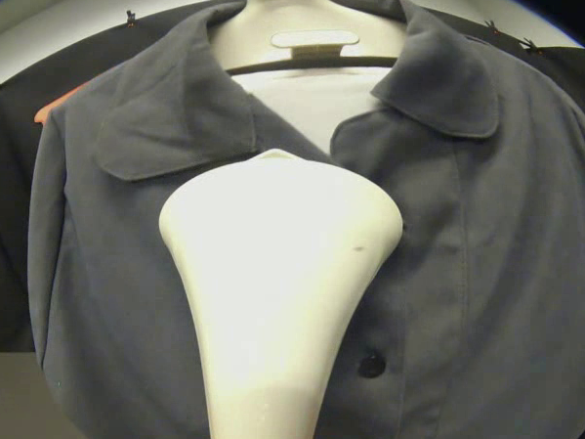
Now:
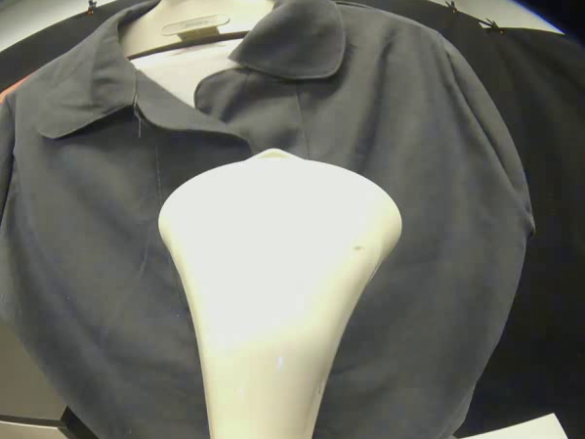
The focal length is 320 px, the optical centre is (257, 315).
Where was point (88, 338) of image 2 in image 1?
[167, 431]
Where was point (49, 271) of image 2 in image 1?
[120, 354]
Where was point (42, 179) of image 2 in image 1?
[109, 232]
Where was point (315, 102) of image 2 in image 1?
[474, 168]
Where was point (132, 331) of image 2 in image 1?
hidden
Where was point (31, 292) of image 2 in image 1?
[96, 377]
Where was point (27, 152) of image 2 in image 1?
[85, 191]
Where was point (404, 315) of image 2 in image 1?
[520, 408]
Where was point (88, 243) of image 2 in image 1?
[177, 329]
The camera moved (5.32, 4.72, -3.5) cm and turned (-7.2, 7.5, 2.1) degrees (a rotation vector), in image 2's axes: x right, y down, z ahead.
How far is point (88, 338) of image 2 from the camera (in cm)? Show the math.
Match in image 1: (167, 431)
Lens distortion: too large to triangulate
Depth by eye ≈ 23.7 cm
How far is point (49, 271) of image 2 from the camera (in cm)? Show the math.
Match in image 1: (120, 354)
Lens distortion: too large to triangulate
Depth by eye ≈ 20.6 cm
